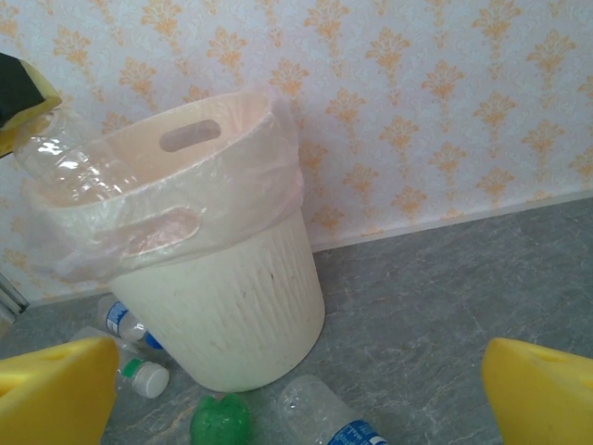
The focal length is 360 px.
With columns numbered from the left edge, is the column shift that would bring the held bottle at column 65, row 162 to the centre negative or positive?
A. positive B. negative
A.
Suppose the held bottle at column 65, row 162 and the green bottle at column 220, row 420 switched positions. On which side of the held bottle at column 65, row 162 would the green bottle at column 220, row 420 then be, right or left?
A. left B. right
A.
